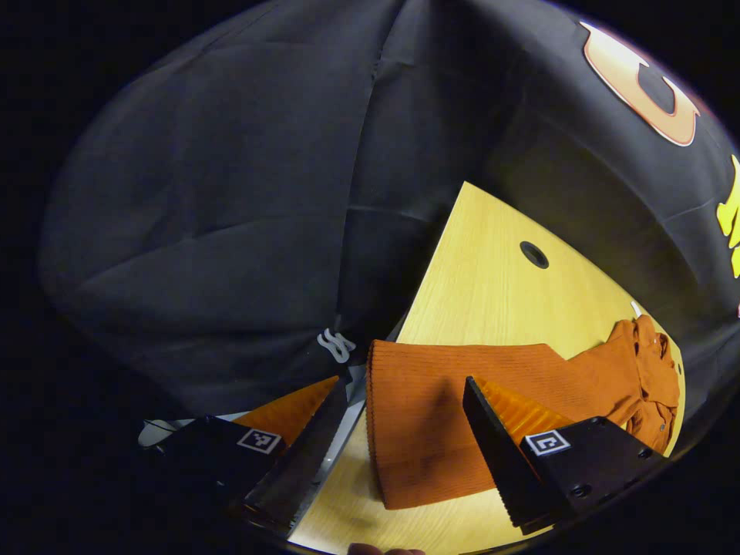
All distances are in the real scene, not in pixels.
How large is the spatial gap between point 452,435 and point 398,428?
0.032 meters

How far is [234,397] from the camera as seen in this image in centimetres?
51.7

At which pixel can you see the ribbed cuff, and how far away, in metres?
(406, 432), 0.105 metres

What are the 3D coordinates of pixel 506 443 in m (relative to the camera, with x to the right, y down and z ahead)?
(0.048, 0.073, 0.063)

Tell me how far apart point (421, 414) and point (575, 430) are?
82 millimetres

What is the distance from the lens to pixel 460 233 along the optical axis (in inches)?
9.97

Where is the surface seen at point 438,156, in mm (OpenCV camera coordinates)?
(109, -242, 370)

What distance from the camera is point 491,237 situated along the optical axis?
0.268m

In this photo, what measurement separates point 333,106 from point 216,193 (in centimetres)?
20.6

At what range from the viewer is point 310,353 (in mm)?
681

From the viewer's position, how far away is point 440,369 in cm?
13.5

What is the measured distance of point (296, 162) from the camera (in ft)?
1.011

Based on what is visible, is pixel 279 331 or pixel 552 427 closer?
pixel 552 427

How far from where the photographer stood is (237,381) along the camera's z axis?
0.535 metres

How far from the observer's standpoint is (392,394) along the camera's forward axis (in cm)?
12.0

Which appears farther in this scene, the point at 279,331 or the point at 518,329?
the point at 279,331

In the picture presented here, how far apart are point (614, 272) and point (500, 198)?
327 mm

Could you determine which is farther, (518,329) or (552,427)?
(518,329)
